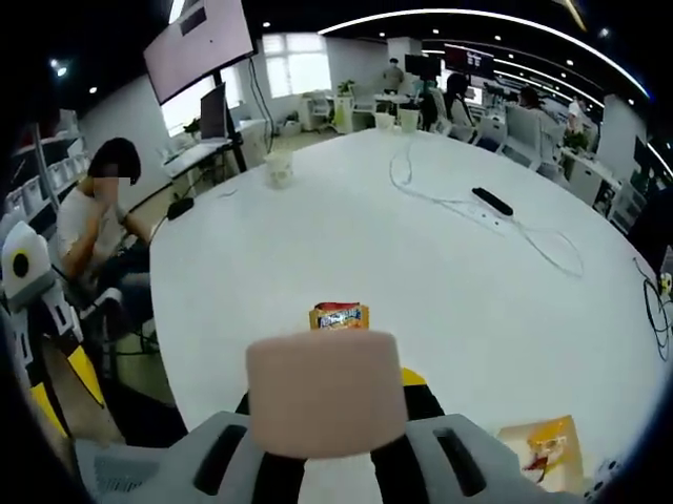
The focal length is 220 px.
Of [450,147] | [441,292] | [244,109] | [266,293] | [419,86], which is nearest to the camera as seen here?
[441,292]

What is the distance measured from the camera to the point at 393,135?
2.741ft

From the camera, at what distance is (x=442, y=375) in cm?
19.8

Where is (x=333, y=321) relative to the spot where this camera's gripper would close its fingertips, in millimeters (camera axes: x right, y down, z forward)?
(-16, -13, 20)

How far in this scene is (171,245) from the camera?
421 mm

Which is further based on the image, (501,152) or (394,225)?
(501,152)

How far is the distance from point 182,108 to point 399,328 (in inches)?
183.50

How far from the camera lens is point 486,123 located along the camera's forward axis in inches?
66.16

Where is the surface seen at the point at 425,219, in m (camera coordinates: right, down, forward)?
(0.157, -0.075, 0.388)

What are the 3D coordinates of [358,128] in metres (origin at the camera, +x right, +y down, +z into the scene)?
(0.296, -2.264, 3.340)

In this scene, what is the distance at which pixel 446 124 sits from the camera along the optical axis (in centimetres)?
161.6

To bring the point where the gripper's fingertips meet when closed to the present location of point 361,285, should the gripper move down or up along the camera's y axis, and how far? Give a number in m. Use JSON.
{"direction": "up", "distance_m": 0.022}

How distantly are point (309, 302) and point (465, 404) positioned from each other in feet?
0.74

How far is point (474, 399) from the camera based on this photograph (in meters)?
0.17

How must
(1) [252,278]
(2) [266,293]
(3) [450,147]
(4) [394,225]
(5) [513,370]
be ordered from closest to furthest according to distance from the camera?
(5) [513,370] < (2) [266,293] < (1) [252,278] < (4) [394,225] < (3) [450,147]

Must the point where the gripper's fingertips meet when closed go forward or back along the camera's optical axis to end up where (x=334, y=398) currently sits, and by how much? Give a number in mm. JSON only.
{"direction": "back", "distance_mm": 78}

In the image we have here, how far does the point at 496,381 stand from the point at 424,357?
0.320ft

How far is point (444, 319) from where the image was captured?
0.24 m

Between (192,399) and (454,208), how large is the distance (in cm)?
54.8

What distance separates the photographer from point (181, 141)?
1.72 m

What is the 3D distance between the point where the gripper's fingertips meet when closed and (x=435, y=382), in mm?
133

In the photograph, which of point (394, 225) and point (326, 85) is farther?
point (326, 85)

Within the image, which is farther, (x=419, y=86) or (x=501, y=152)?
(x=419, y=86)

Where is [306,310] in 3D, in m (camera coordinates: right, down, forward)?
(-0.044, 0.064, 0.276)

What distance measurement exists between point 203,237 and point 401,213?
41.8 centimetres

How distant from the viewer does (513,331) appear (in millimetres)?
214

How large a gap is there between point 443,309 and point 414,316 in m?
0.04
